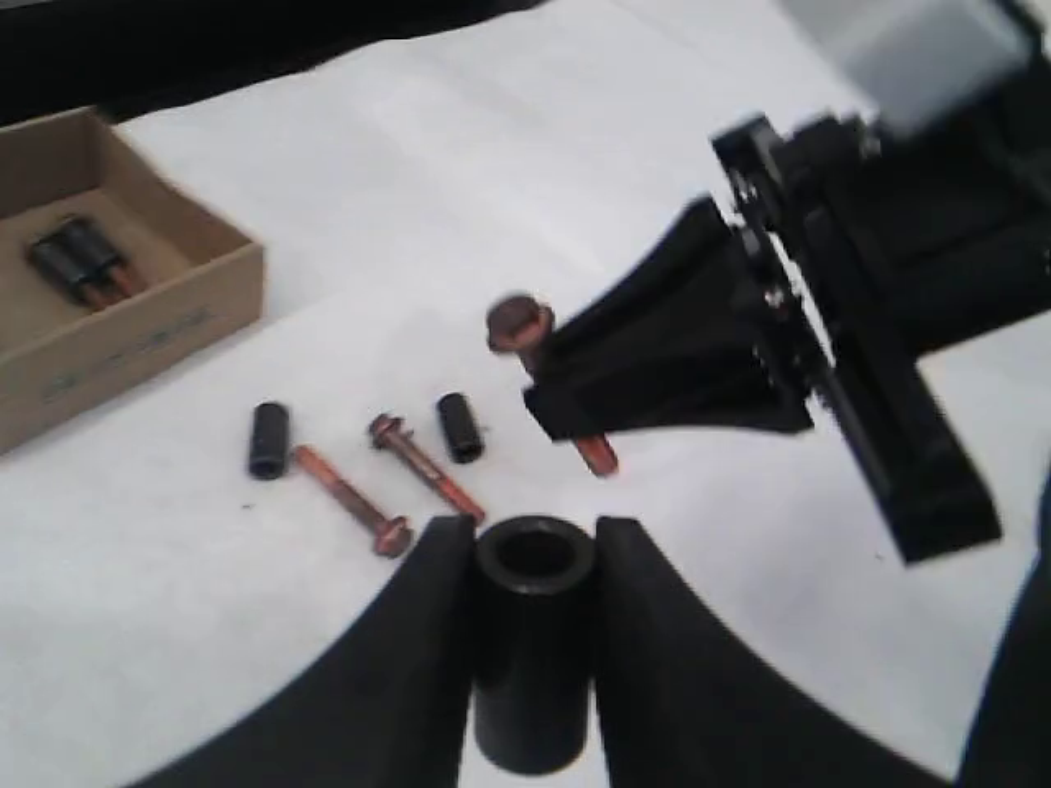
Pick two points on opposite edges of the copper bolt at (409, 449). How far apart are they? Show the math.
Actual span ≈ 6.2 cm
Endpoints: (373, 420), (472, 499)
Span in pixels = sqrt((472 - 373)^2 + (499 - 420)^2) = 127 px
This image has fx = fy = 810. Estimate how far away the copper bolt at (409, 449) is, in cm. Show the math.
Distance = focal length * actual span / span in pixels = 810 * 6.2 / 127 = 39.5 cm
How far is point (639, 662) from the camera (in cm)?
8.1
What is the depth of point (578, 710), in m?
0.111
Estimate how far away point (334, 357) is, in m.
0.439
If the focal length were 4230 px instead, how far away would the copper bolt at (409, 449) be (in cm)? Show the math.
Distance = focal length * actual span / span in pixels = 4230 * 6.2 / 127 = 206.5 cm
